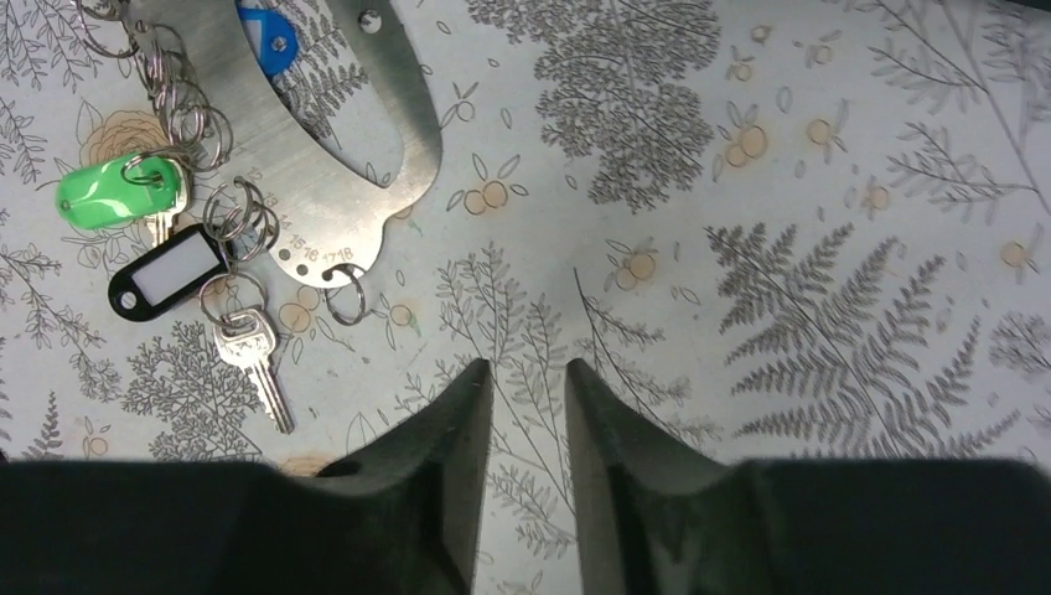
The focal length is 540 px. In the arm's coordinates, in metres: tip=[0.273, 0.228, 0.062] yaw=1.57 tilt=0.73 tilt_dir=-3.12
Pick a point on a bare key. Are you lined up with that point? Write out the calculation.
Bare key: at (253, 360)
Spot straight below the gripper: (533, 328)
Offset right in the picture ~ -0.111 m
Offset up in the picture ~ -0.012 m
Picture right, in the arm's axes = (cos(yaw), sin(yaw)) = (cos(1.57), sin(1.57)) = (0.001, 1.000)
Picture up, in the arm's axes = (-sin(yaw), cos(yaw)) = (-1.000, 0.001)
Move = offset right * picture right + offset up * picture up = -0.111 * (0.001, 1.000) + (-0.012) * (-1.000, 0.001) = (0.012, -0.111) m
New position = tip + move = (0.273, 0.228) + (0.012, -0.111) = (0.285, 0.117) m
Distance to move = sqrt(0.012**2 + (-0.111)**2) = 0.112 m
Lined up (within 0.02 m)? 0.112 >= 0.02, so no
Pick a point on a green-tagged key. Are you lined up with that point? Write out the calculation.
Green-tagged key: at (105, 191)
Spot straight below the gripper: (533, 328)
Offset right in the picture ~ -0.156 m
Offset up in the picture ~ 0.054 m
Picture right, in the arm's axes = (cos(yaw), sin(yaw)) = (cos(1.57), sin(1.57)) = (0.001, 1.000)
Picture up, in the arm's axes = (-sin(yaw), cos(yaw)) = (-1.000, 0.001)
Move = offset right * picture right + offset up * picture up = -0.156 * (0.001, 1.000) + 0.054 * (-1.000, 0.001) = (-0.054, -0.156) m
New position = tip + move = (0.273, 0.228) + (-0.054, -0.156) = (0.219, 0.072) m
Distance to move = sqrt((-0.054)**2 + (-0.156)**2) = 0.165 m
Lined up (within 0.02 m)? 0.165 >= 0.02, so no
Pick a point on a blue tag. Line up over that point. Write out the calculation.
Blue tag: at (267, 30)
Spot straight below the gripper: (533, 328)
Offset right in the picture ~ -0.094 m
Offset up in the picture ~ 0.110 m
Picture right, in the arm's axes = (cos(yaw), sin(yaw)) = (cos(1.57), sin(1.57)) = (0.001, 1.000)
Picture up, in the arm's axes = (-sin(yaw), cos(yaw)) = (-1.000, 0.001)
Move = offset right * picture right + offset up * picture up = -0.094 * (0.001, 1.000) + 0.110 * (-1.000, 0.001) = (-0.110, -0.094) m
New position = tip + move = (0.273, 0.228) + (-0.110, -0.094) = (0.163, 0.134) m
Distance to move = sqrt((-0.110)**2 + (-0.094)**2) = 0.145 m
Lined up already (within 0.02 m)? 0.145 >= 0.02, so no
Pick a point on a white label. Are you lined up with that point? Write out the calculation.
White label: at (167, 277)
Spot straight below the gripper: (533, 328)
Offset right in the picture ~ -0.137 m
Offset up in the picture ~ 0.022 m
Picture right, in the arm's axes = (cos(yaw), sin(yaw)) = (cos(1.57), sin(1.57)) = (0.001, 1.000)
Picture up, in the arm's axes = (-sin(yaw), cos(yaw)) = (-1.000, 0.001)
Move = offset right * picture right + offset up * picture up = -0.137 * (0.001, 1.000) + 0.022 * (-1.000, 0.001) = (-0.022, -0.137) m
New position = tip + move = (0.273, 0.228) + (-0.022, -0.137) = (0.251, 0.091) m
Distance to move = sqrt((-0.022)**2 + (-0.137)**2) = 0.139 m
Lined up (within 0.02 m)? 0.139 >= 0.02, so no
